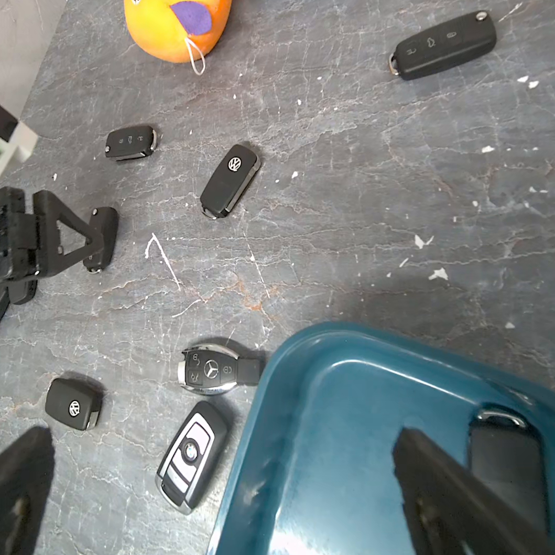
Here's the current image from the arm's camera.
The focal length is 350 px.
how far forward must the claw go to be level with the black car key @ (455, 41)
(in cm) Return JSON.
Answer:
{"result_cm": 23.2}
